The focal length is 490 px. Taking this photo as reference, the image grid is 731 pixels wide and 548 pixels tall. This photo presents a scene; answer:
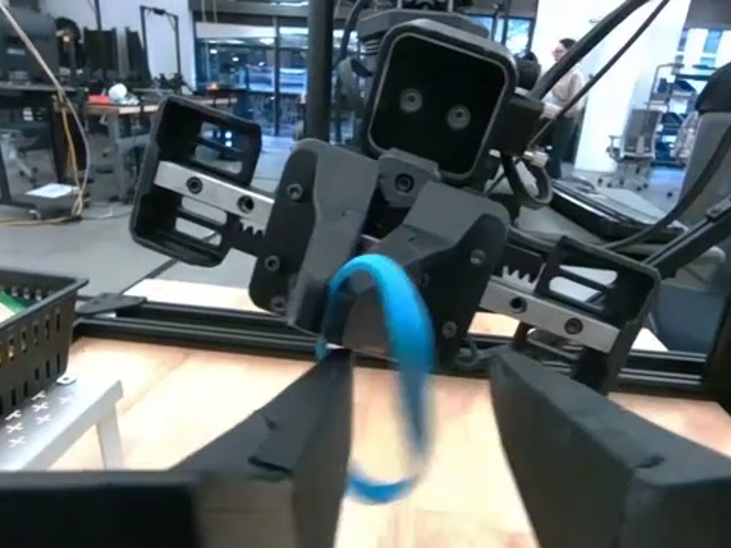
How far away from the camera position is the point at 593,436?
0.066m

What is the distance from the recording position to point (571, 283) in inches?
7.00

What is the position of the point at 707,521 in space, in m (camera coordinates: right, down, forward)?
(0.033, 0.024, 0.046)

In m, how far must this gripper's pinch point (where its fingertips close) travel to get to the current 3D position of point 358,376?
0.425

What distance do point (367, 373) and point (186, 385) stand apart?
0.185 meters

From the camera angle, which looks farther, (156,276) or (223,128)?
(156,276)

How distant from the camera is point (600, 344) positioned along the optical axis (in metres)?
0.167

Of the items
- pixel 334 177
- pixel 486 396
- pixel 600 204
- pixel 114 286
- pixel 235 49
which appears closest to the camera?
pixel 334 177

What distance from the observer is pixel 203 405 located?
468 mm

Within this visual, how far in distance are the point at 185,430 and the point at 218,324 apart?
6.92 inches

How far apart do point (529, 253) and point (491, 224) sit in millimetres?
31

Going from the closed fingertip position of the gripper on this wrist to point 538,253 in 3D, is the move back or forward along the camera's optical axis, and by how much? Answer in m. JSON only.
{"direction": "forward", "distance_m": 0.068}

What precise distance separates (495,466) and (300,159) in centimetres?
34.4

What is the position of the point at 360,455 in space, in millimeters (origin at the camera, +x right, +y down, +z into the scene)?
(-4, 153, 413)

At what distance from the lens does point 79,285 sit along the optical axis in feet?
0.816

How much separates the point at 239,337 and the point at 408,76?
44.0cm

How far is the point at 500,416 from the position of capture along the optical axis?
0.100 metres

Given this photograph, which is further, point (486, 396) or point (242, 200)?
point (486, 396)

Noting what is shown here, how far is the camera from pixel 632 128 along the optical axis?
438.6 cm

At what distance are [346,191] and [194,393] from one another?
0.401 meters

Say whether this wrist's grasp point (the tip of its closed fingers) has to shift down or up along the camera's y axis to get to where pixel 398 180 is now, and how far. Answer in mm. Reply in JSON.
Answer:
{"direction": "up", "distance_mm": 53}

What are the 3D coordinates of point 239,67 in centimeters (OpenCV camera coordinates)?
(-122.3, -201.4, 484.8)

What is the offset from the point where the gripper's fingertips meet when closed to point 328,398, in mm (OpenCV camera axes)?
(-19, 0, -30)

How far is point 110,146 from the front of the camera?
4.185 metres

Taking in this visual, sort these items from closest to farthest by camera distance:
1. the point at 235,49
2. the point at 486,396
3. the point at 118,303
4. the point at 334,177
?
the point at 334,177 → the point at 486,396 → the point at 118,303 → the point at 235,49

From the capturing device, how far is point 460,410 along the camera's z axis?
479mm

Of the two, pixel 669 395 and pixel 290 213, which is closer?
pixel 290 213
